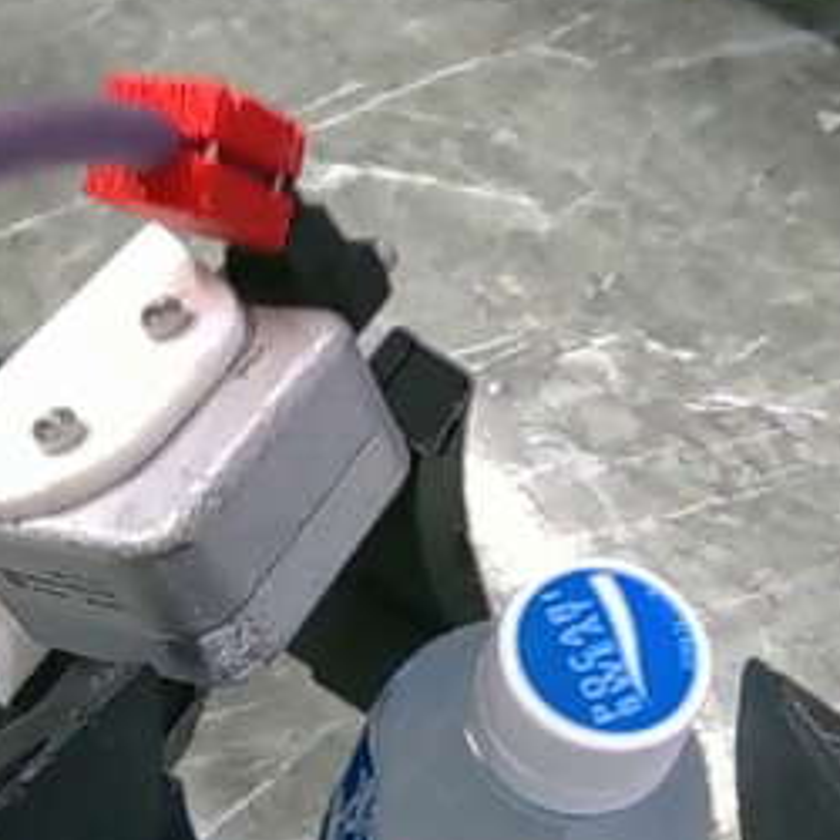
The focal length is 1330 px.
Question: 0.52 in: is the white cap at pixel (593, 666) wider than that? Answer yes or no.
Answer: yes

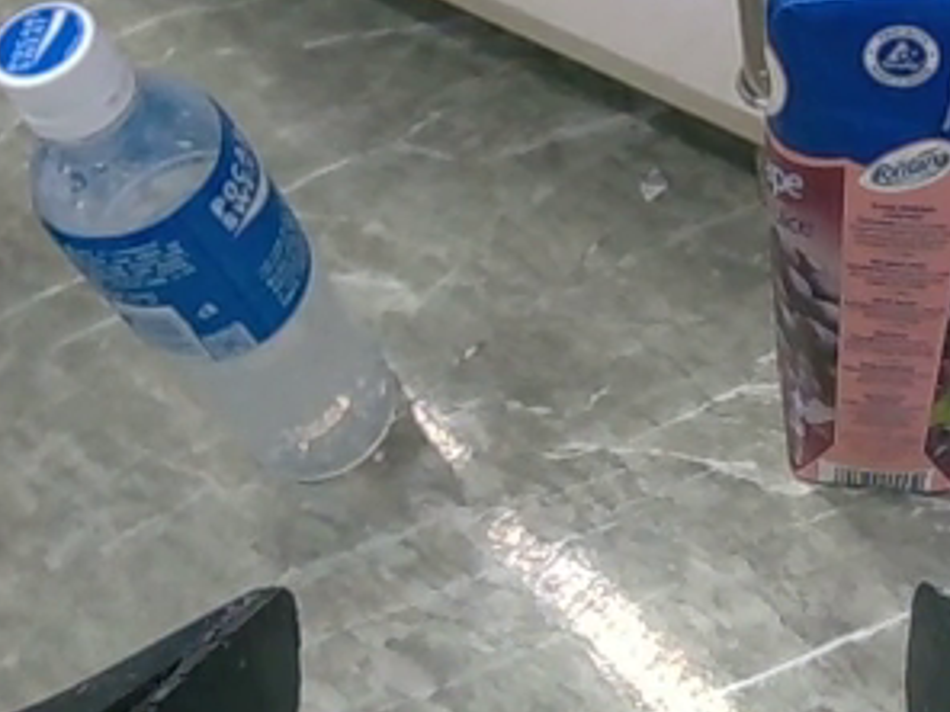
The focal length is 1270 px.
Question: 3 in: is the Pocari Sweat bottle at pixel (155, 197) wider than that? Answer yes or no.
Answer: no

